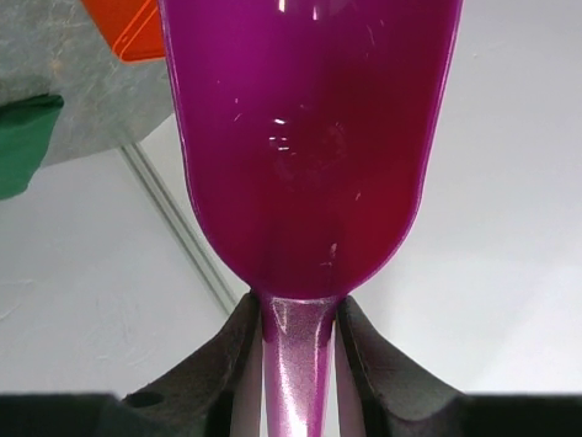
What's the z-distance of the spot at (x=58, y=28) from the camera? Answer: 42.0 centimetres
Checking: how far is the spot at (x=193, y=332) from my camera right now? Answer: 84.7 centimetres
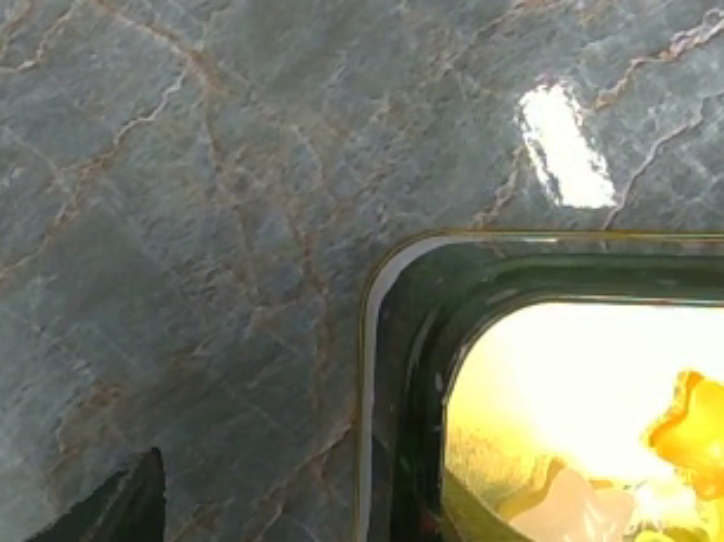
What's the z-distance of the spot at (x=467, y=15) from the camera? Answer: 15.2 centimetres
Checking: how far is the spot at (x=684, y=398) from my camera right now? Answer: 14.2 centimetres
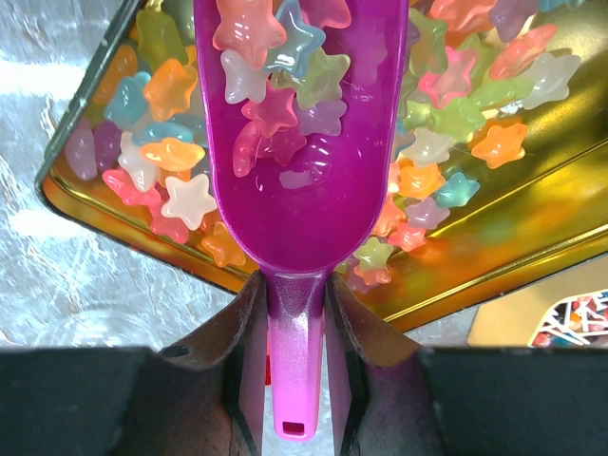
What's the z-distance of the spot at (x=274, y=352) from the camera? Answer: 14.1 centimetres
Checking: how far is the spot at (x=573, y=254) from my camera right now? Answer: 14.8 centimetres
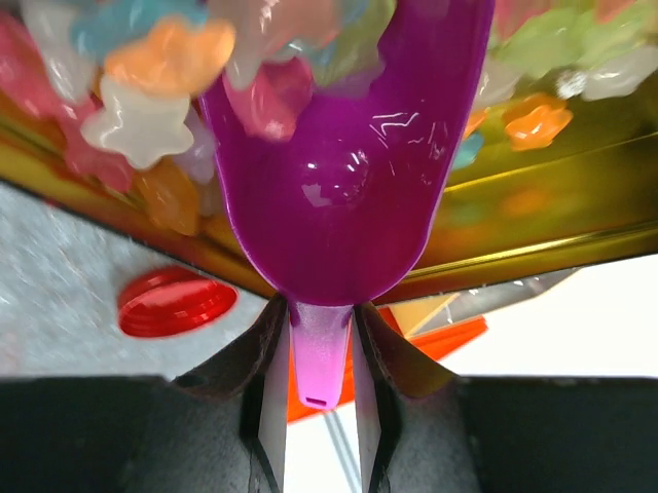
What's the z-distance of the spot at (x=503, y=342) from the camera? Answer: 62.9 centimetres
Checking: how far is the spot at (x=257, y=414) from my camera right now? Answer: 6.7 centimetres
